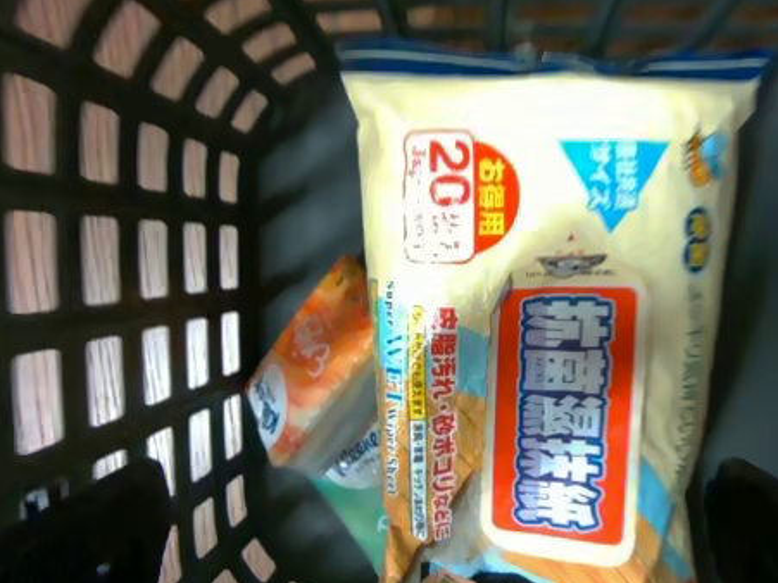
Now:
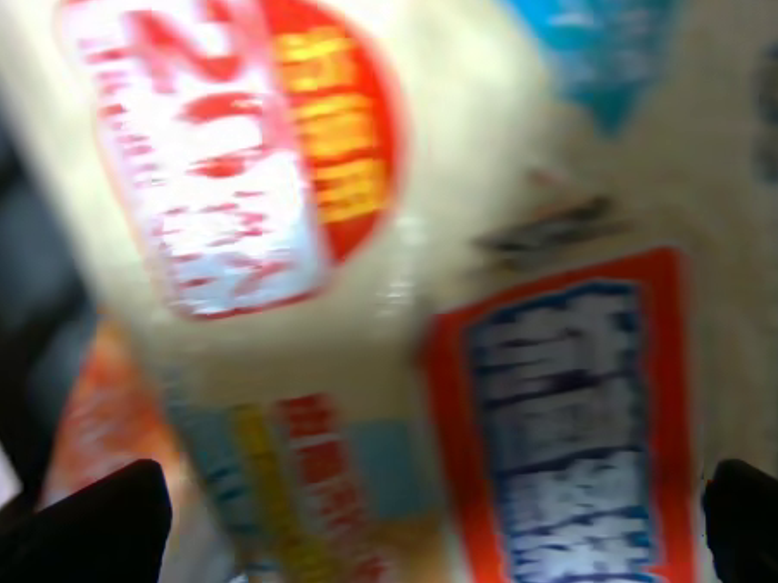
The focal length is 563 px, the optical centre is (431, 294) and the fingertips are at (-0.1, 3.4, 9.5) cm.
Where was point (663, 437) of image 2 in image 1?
[616, 395]
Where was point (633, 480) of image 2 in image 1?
[596, 419]
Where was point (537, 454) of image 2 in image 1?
[547, 385]
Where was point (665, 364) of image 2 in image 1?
[622, 351]
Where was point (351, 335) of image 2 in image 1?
[476, 286]
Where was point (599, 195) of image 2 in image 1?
[601, 254]
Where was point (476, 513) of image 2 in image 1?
[507, 413]
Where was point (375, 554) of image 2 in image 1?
[451, 414]
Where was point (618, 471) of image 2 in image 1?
[587, 410]
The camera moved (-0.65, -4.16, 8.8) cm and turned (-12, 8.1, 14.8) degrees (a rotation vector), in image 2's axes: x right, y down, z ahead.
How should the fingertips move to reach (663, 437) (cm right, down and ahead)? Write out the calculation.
In image 1: (616, 395)
Lens distortion: small
Without the rotation = (616, 395) rotated by (12, -8.1, -14.8) degrees = (535, 237)
Disparity in y = 237 − 437 = -200 px
Pixels from centre = 237 − 294 = -57 px
Depth = (focal length × move down − pixels from centre × move ahead) ÷ disparity = (563 × (-4.16) − (-57) × 8.8) ÷ (-200) = (-2342.08 − (-501.6)) ÷ (-200) = -1840.48 ÷ (-200) = 9.2 cm
Right of the camera = (x − centre x) × depth ÷ focal length = (663 − 431) × 9.2 ÷ 563 = 3.8 cm
Down from the camera = (y − centre y) × depth ÷ focal length = (437 − 294) × 9.2 ÷ 563 = 2.3 cm
From the fingertips = (right, down, depth) − fingertips = (3.8, 2.3, 9.2) − (-0.1, 3.4, 9.5) = (3.9, -1.1, -0.3) cm
Would closing now pinch that exact spot? maybe
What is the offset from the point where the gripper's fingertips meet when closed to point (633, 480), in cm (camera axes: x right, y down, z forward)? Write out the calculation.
In image 1: (596, 419)
Lens distortion: small
Without the rotation = (596, 419) rotated by (12, -8.1, -14.8) degrees = (521, 264)
Disparity in y = 264 − 480 = -216 px
Pixels from centre = 264 − 294 = -30 px
Depth = (focal length × move down − pixels from centre × move ahead) ÷ disparity = (563 × (-4.16) − (-30) × 8.8) ÷ (-216) = (-2342.08 − (-264)) ÷ (-216) = -2078.08 ÷ (-216) = 9.6 cm
Right of the camera = (x − centre x) × depth ÷ focal length = (633 − 431) × 9.6 ÷ 563 = 3.4 cm
Down from the camera = (y − centre y) × depth ÷ focal length = (480 − 294) × 9.6 ÷ 563 = 3.2 cm
From the fingertips = (right, down, depth) − fingertips = (3.4, 3.2, 9.6) − (-0.1, 3.4, 9.5) = (3.5, -0.2, 0.1) cm
Would closing now pinch that exact spot? maybe
